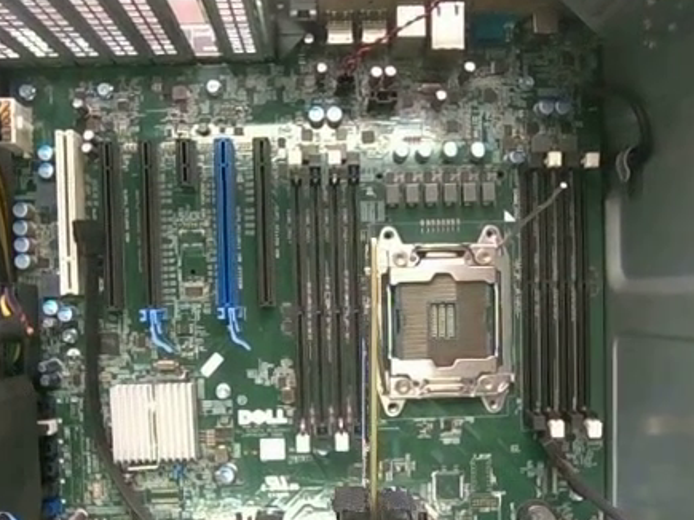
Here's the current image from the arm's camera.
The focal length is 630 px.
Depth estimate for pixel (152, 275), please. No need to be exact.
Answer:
34 cm
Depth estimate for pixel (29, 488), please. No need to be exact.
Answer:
30 cm
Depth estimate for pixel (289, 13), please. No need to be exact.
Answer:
33 cm
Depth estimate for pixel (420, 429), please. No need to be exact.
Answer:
34 cm
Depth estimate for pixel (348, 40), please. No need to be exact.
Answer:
34 cm
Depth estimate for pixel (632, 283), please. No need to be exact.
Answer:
33 cm
